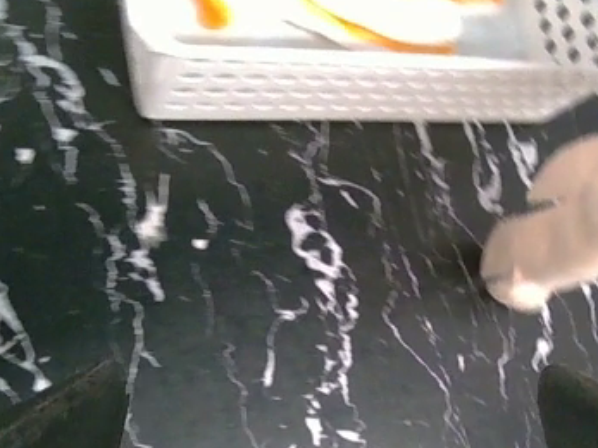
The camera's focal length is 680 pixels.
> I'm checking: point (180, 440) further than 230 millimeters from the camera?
Yep.
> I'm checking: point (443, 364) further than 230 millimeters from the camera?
Yep.
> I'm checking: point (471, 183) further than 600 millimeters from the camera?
Nope.
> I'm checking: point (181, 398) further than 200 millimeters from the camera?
Yep.
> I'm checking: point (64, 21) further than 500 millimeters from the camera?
Nope.
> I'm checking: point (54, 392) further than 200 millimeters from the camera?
Nope.
